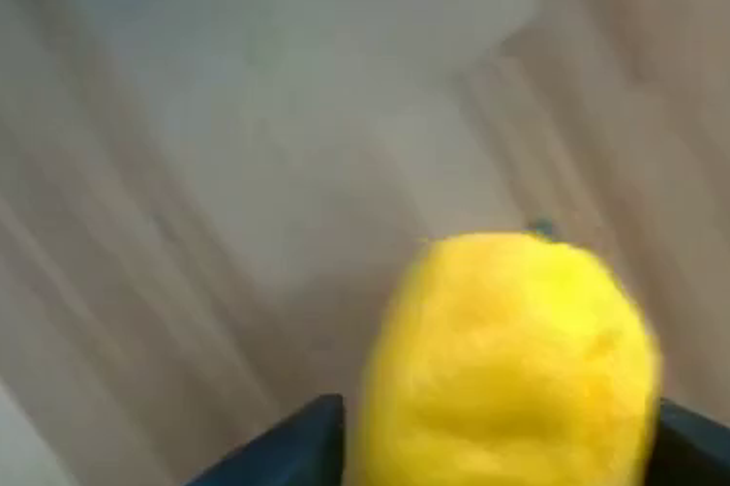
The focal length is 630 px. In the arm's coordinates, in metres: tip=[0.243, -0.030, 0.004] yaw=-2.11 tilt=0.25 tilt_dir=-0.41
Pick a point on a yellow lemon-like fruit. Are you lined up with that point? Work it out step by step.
Yellow lemon-like fruit: pixel (506, 469)
Spot straight below the gripper: (500, 420)
Gap right in the picture ≈ -0.001 m
Gap up in the picture ≈ 0.001 m
Picture right, in the arm's axes = (cos(yaw), sin(yaw)) = (cos(-2.11), sin(-2.11)) = (-0.513, -0.858)
Picture up, in the arm's axes = (-sin(yaw), cos(yaw)) = (0.858, -0.513)
Move = gap right · picture right + gap up · picture up = -0.001 · (-0.513, -0.858) + 0.001 · (0.858, -0.513) = (0.001, 0.000) m
New position = tip + move = (0.243, -0.030) + (0.001, 0.000) = (0.244, -0.030) m
Length of the move = √(0.001² + 0.000²) = 0.001 m
Lined up (within 0.02 m)? 0.001 < 0.02, so yes
